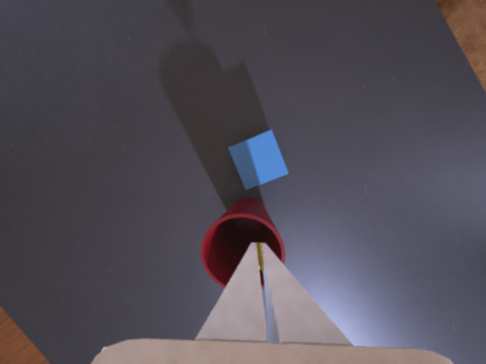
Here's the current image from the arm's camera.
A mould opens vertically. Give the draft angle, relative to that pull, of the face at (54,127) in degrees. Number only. 90
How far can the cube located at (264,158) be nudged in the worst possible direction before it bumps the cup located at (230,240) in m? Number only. 0.014
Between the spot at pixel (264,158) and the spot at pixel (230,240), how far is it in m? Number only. 0.106
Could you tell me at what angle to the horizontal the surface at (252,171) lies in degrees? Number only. 0
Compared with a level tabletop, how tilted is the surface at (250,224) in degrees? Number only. 0
